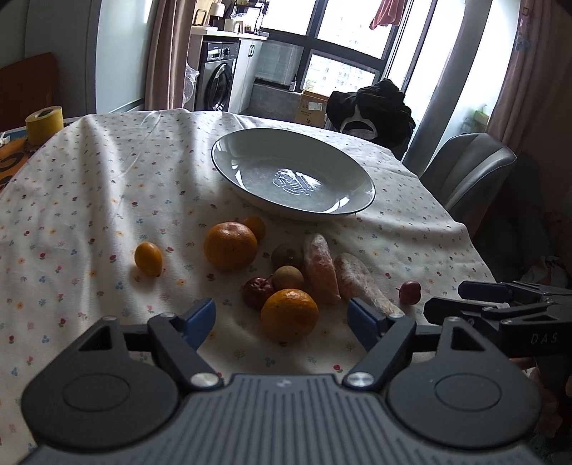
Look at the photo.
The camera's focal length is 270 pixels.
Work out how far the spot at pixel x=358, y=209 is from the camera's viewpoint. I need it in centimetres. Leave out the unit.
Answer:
28.0
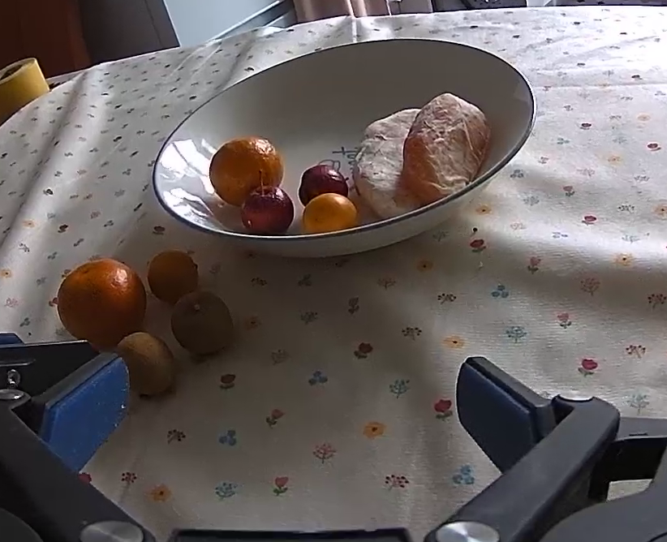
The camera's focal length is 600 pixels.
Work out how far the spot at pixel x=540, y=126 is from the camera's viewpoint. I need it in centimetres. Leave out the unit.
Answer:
33.5
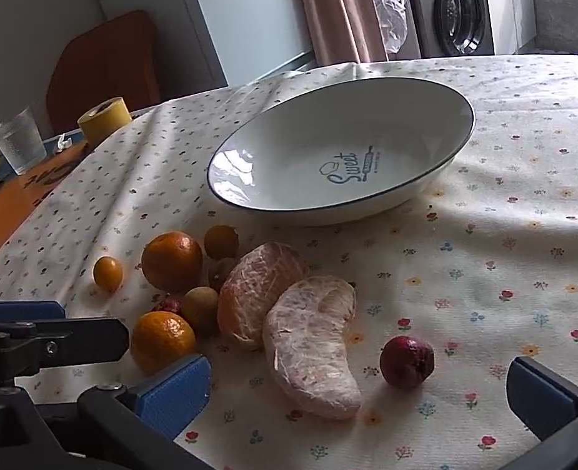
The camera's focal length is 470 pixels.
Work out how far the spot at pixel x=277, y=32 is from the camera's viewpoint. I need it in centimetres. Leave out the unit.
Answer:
120.7
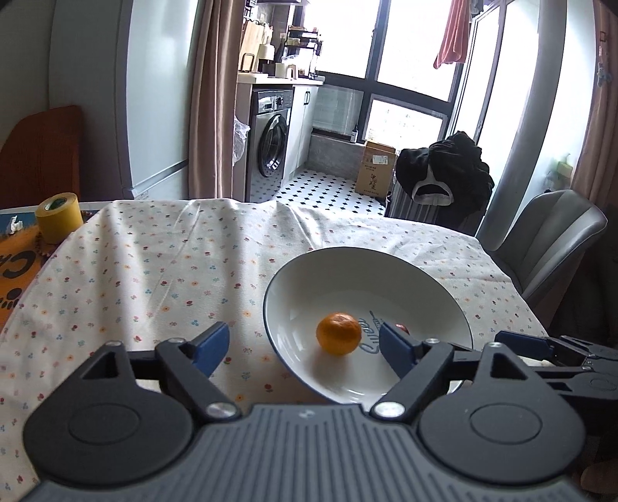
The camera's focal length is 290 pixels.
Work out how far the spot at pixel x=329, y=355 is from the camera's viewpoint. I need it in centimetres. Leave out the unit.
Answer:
24.9
